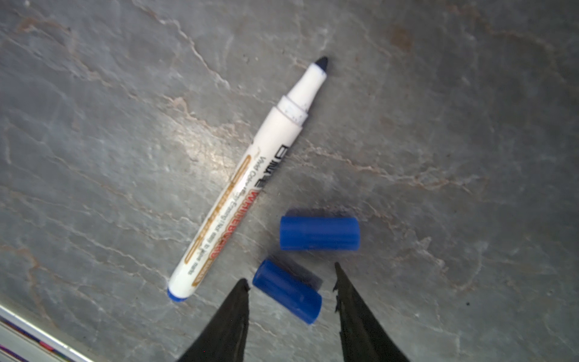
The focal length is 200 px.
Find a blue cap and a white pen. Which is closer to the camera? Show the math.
Blue cap: pixel (274, 282), depth: about 9.7 cm
White pen: pixel (278, 132), depth: about 7.4 cm
Comparison: 7.4 < 9.7
Closer: white pen
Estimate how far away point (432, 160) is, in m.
0.085
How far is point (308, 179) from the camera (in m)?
0.092
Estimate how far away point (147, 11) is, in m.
0.079
